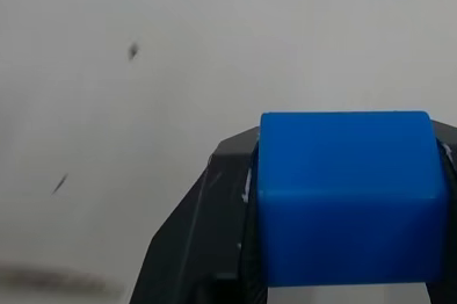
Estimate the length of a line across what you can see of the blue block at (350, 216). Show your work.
Actual span ≈ 2.9 cm
Opposite edges: (347, 113), (352, 283)
Span in pixels = √((352 − 347)² + (283 − 113)²) = 170 px
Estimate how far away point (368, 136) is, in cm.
7.6
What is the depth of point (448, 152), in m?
0.073
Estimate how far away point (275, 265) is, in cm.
7.5
